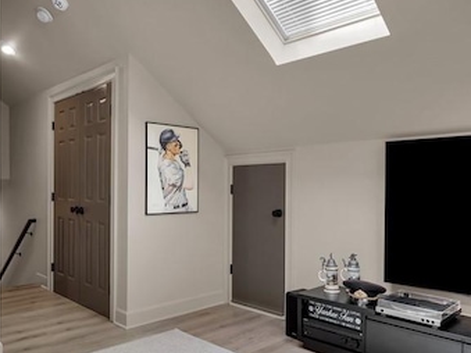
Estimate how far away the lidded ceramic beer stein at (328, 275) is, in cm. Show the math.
Opposite edges: (329, 253), (330, 293)
Actual size ≈ 31.5 cm
Apparent size = sqrt((330 - 329)^2 + (293 - 253)^2) = 40 px
Focal length ≈ 420 px
Distance from the camera = focal length * actual size / apparent size = 420 * 31.5 / 40 = 330.8 cm
